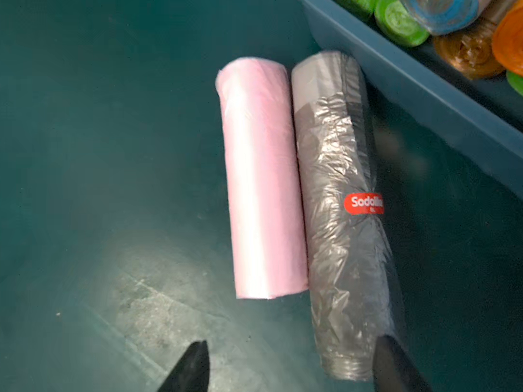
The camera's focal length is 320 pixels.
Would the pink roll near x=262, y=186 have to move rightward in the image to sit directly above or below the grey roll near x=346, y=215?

yes

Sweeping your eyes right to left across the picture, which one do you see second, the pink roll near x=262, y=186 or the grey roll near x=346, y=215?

the pink roll

